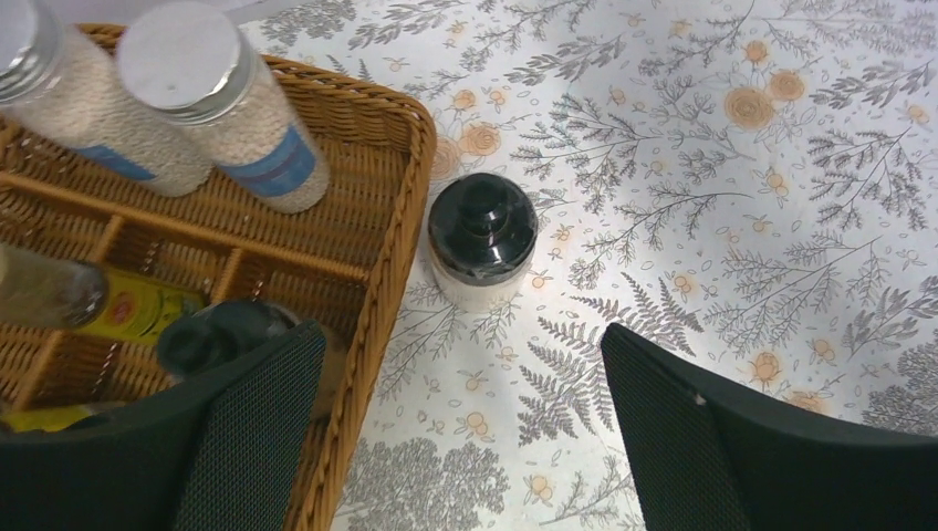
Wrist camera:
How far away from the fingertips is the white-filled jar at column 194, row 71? That's about 17.7 centimeters.
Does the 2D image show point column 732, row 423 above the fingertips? No.
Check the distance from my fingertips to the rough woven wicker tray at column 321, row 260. That's about 17.1 centimeters.
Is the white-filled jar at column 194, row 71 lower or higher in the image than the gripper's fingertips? The white-filled jar at column 194, row 71 is higher in the image.
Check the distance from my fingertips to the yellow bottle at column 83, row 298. Looks like 20.3 centimeters.
